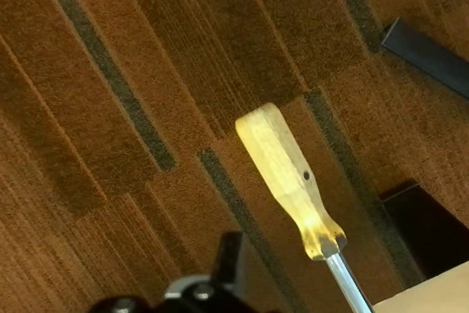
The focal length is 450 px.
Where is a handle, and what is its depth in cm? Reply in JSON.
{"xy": [266, 137], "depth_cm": 31.9}
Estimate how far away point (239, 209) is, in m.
1.26
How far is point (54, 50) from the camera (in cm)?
117.4
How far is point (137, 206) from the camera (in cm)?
127.2
